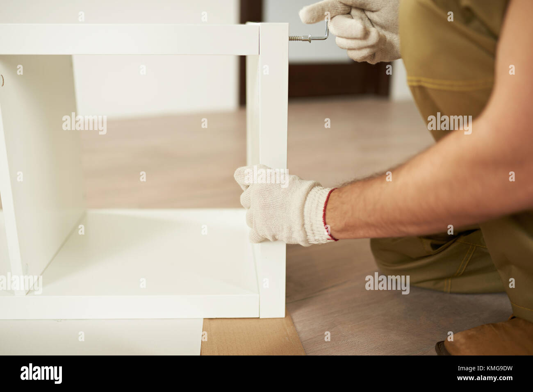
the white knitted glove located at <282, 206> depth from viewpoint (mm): 1023
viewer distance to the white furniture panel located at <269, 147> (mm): 1037
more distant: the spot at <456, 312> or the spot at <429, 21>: spot at <456, 312>
